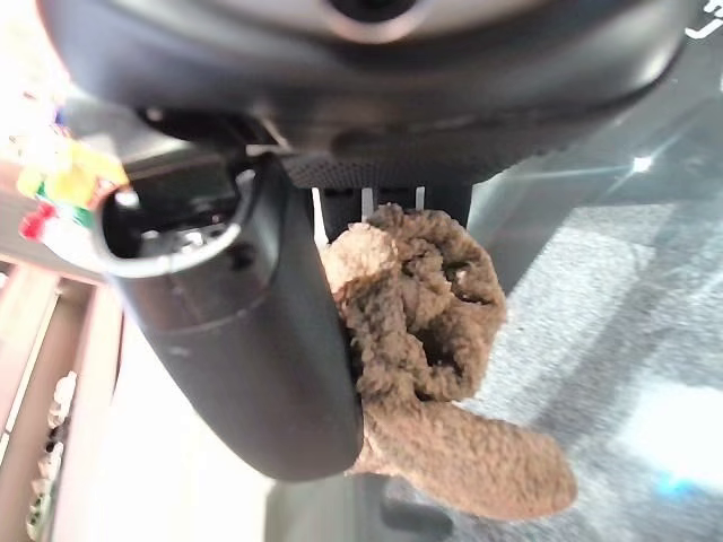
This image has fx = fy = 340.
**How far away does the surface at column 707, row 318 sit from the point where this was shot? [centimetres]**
13.3

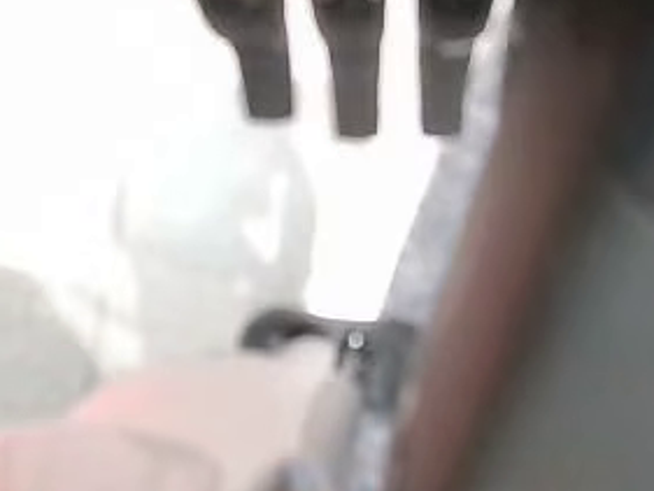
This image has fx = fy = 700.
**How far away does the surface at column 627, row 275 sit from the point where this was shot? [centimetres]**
5.2

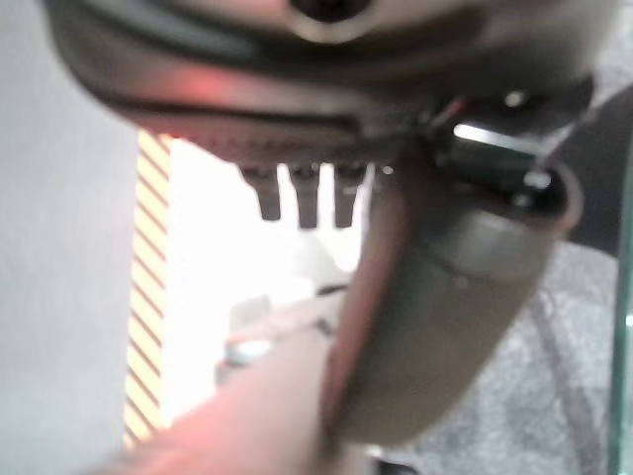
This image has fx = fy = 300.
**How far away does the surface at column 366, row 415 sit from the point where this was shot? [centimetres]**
8.4

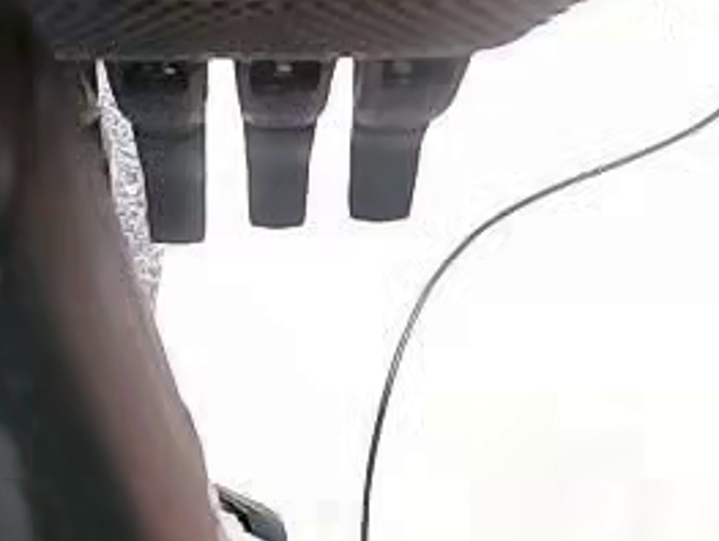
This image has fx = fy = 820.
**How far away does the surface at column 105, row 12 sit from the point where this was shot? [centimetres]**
6.8

